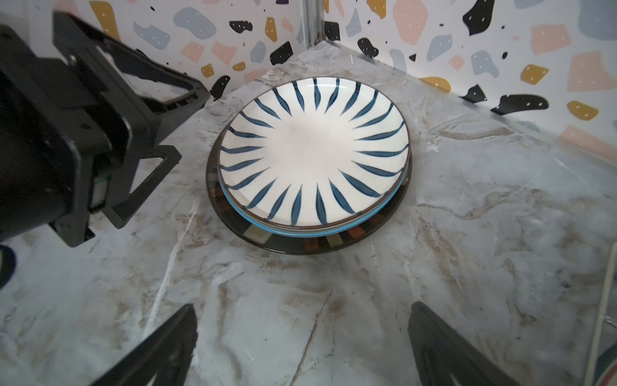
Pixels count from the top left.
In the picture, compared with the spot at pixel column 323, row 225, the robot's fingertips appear lower.
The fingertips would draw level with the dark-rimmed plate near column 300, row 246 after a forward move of 8.4cm.
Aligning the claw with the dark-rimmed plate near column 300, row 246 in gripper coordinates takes 0.1cm left and 3.5cm down.
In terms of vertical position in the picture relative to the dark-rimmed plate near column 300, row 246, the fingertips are further down.
